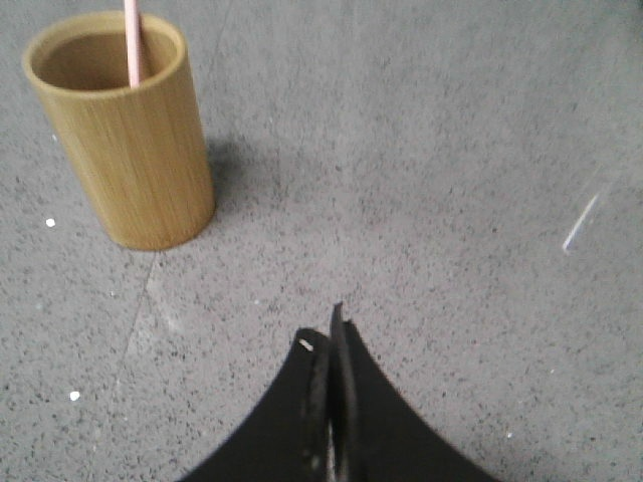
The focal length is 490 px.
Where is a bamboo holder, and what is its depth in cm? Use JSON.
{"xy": [133, 141], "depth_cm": 26.3}
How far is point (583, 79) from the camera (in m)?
0.48
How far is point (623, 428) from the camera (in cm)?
27.6
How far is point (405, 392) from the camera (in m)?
0.28
